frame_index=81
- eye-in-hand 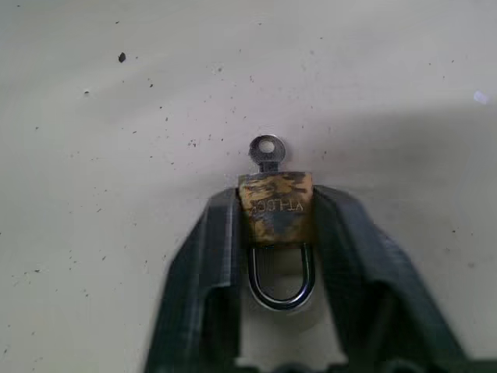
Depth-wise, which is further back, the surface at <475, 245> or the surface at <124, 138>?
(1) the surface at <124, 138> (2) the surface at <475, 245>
(1)
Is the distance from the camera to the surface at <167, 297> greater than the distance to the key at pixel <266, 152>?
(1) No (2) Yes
(1)
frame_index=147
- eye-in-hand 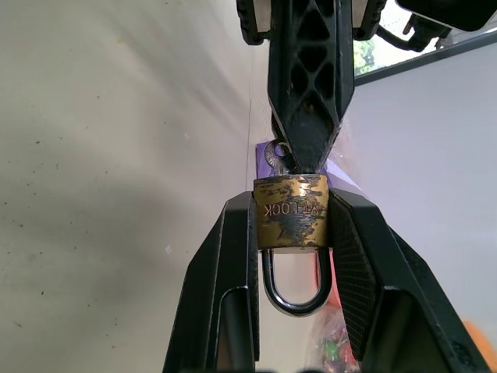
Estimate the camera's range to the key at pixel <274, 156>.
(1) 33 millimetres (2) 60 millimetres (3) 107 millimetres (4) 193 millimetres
(3)
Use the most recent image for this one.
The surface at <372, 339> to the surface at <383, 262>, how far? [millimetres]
17 millimetres
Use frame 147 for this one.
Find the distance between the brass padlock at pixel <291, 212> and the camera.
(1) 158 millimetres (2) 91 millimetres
(2)
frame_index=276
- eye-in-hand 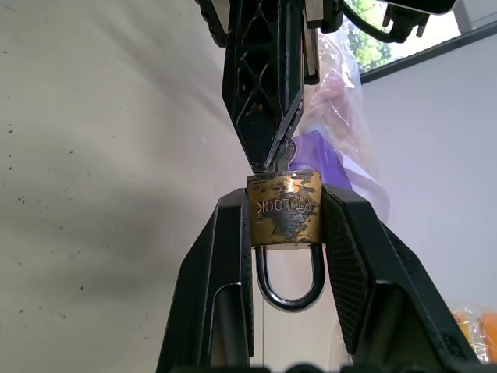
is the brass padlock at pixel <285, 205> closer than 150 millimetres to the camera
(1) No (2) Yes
(2)
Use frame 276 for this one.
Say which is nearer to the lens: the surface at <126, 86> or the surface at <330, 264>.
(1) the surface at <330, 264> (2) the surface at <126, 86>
(1)
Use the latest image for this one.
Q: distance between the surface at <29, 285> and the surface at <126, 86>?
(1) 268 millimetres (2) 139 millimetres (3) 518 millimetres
(2)
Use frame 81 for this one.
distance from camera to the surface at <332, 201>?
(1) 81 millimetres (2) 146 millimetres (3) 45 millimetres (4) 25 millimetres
(1)
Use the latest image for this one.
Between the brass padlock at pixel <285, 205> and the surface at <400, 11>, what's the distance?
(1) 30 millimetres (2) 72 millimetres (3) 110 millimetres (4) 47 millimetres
(3)
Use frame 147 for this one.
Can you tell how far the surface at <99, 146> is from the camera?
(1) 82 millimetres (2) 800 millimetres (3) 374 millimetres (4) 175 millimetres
(4)
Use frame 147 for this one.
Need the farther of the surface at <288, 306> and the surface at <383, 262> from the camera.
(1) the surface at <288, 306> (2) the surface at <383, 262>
(1)
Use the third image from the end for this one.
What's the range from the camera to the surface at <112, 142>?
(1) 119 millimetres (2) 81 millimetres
(1)
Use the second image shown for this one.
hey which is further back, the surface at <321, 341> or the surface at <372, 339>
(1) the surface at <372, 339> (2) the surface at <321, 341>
(2)
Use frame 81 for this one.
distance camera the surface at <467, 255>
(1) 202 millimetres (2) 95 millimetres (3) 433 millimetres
(2)
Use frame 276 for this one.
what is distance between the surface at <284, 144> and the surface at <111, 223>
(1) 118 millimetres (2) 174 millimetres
(1)
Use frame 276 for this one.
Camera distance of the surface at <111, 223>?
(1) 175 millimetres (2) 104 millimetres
(1)
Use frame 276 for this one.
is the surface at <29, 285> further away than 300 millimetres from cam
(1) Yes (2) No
(2)
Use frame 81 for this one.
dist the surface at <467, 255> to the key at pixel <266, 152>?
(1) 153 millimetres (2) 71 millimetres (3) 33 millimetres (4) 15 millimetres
(2)
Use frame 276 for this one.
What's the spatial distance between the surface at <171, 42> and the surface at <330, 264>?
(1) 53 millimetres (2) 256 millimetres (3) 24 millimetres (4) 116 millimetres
(2)
